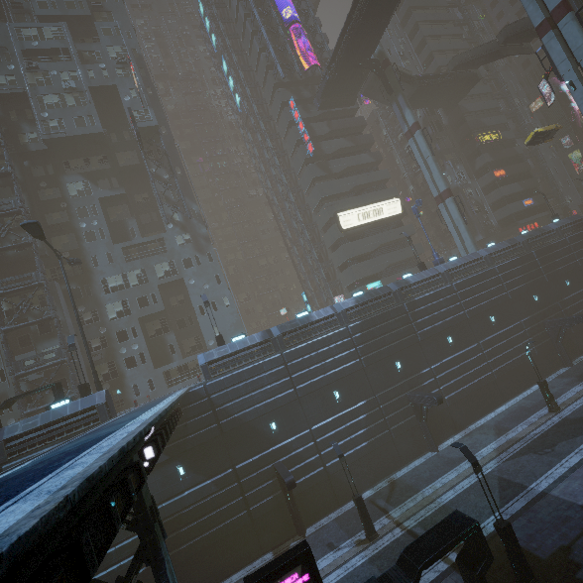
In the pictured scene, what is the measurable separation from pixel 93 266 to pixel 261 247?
35.8m

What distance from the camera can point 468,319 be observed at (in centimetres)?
2981

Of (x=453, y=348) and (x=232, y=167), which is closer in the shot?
(x=453, y=348)

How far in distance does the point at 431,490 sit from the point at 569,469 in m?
7.85

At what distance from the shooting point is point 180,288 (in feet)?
137

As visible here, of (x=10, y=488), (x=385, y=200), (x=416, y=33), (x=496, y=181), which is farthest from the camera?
(x=416, y=33)

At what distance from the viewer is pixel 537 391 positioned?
28.4m

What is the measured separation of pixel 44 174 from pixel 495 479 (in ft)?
167

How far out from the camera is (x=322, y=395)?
80.6 feet

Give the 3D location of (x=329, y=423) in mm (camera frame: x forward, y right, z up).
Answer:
(23958, 2930, -10104)

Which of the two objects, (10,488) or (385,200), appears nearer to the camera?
(10,488)

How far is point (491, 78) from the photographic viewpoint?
5659cm

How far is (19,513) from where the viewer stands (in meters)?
2.83

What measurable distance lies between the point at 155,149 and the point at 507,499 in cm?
4795

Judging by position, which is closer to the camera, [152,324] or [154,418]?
[154,418]

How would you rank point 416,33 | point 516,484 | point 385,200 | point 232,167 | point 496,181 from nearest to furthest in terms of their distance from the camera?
point 516,484
point 385,200
point 496,181
point 416,33
point 232,167

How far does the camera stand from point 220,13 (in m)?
55.0

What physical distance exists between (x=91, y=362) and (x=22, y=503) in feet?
79.2

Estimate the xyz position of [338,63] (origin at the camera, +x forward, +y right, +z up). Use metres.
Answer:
(38.60, 5.72, 27.43)

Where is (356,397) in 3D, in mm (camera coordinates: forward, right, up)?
(25207, 5234, -8490)

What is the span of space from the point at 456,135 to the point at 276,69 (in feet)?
103

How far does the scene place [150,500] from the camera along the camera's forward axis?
31.3 feet

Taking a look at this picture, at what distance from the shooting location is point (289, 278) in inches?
2870
